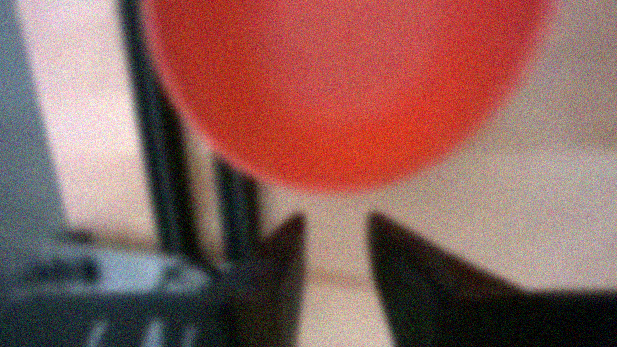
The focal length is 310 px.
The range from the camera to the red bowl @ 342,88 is 18.1 cm.
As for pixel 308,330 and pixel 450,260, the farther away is pixel 308,330.
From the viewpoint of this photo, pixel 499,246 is 18.1 cm away.
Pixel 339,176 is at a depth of 13.6 cm.
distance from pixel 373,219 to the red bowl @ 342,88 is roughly 10.4 cm
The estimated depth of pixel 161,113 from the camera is 20.0 cm.
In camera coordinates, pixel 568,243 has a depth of 17.0 cm.
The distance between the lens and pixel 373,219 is 10.0 cm.
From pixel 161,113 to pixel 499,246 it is 22.3 cm.
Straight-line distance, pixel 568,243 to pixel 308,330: 17.4 cm.
